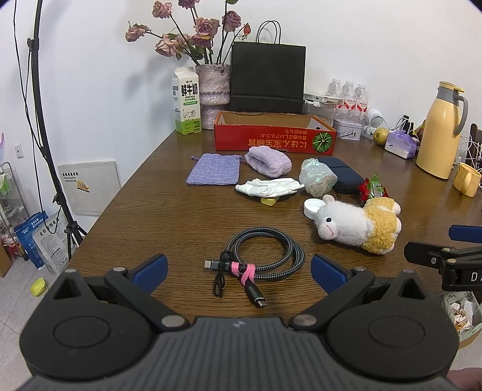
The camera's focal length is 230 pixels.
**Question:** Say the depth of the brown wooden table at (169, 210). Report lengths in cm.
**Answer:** Approximately 34.1 cm.

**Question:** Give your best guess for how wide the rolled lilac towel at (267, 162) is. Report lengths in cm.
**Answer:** That'd be about 5.5 cm.

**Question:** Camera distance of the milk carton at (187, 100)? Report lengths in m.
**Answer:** It's about 0.664 m away.

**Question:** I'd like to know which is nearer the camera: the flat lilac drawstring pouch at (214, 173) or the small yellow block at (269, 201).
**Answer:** the small yellow block

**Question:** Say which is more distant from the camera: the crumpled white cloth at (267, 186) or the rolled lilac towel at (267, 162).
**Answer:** The rolled lilac towel is further away.

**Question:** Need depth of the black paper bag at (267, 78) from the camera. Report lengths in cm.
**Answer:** The depth is 67.4 cm.

